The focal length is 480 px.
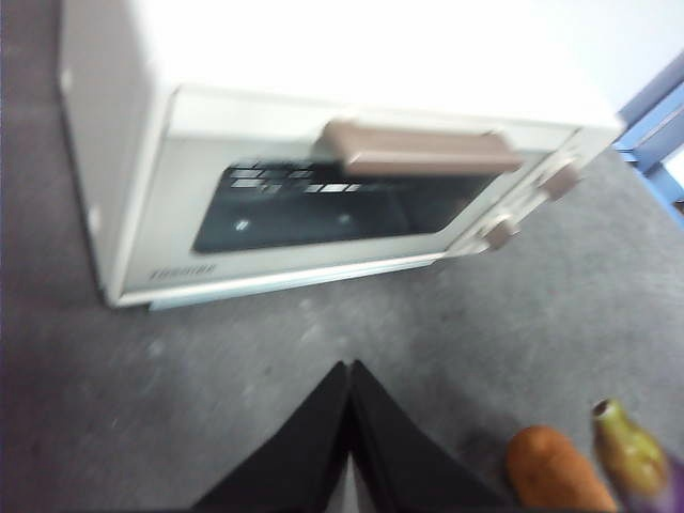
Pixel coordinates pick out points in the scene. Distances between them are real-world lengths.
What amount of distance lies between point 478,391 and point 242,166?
1.021 feet

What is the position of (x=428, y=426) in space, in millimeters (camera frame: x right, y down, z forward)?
(63, 138, 396)

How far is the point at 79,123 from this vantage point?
331 mm

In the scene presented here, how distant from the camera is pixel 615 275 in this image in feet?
2.225

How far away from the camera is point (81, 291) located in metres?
0.330

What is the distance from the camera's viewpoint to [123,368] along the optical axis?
1.032 ft

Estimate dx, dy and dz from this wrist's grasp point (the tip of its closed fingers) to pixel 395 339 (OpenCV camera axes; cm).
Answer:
(4.0, 4.4, 30.9)

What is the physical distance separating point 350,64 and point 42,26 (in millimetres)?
378

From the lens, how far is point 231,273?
1.109 ft

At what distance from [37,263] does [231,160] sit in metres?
0.184

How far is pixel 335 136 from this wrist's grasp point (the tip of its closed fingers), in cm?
14.5

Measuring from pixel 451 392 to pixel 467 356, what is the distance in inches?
1.88

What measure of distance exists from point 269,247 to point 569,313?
15.93 inches

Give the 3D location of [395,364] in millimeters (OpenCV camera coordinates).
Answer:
(39, 93, 417)

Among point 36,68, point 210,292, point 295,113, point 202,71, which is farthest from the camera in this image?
point 36,68

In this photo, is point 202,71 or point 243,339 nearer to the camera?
point 202,71

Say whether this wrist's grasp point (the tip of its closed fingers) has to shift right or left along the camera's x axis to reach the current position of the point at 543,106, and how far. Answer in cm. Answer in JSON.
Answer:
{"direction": "right", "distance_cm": 12.5}

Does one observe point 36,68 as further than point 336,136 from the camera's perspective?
Yes

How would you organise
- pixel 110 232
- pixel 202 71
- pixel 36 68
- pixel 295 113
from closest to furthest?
pixel 202 71
pixel 295 113
pixel 110 232
pixel 36 68

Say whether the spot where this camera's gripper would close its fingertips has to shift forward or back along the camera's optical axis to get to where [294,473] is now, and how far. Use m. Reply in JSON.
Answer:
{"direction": "back", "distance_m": 0.049}

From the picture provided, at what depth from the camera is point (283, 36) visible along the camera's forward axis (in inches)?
8.93

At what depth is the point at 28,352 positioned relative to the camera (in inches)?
11.59

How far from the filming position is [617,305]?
2.091 ft

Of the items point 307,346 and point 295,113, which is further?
point 307,346

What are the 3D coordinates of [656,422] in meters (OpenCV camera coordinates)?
(0.339, 0.183, 0.539)

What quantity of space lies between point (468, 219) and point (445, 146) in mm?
177

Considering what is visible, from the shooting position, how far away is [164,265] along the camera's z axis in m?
0.295
